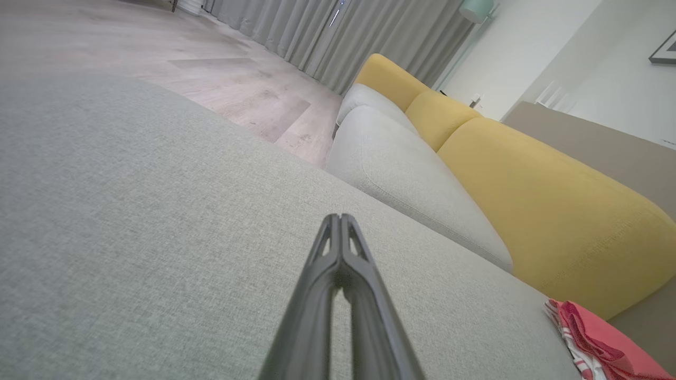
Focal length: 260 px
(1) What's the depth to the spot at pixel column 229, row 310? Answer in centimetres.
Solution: Looks like 16.1 cm.
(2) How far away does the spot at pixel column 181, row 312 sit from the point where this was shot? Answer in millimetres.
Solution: Looks like 146 mm.
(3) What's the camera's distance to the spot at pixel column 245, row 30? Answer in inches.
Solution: The spot at pixel column 245, row 30 sits about 124.3 in away.
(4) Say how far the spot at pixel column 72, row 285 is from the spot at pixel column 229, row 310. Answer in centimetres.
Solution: Roughly 8.2 cm.
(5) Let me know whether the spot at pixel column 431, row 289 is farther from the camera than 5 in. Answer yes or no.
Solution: Yes
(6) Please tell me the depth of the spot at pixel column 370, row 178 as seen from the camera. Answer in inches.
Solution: Approximately 24.9 in.
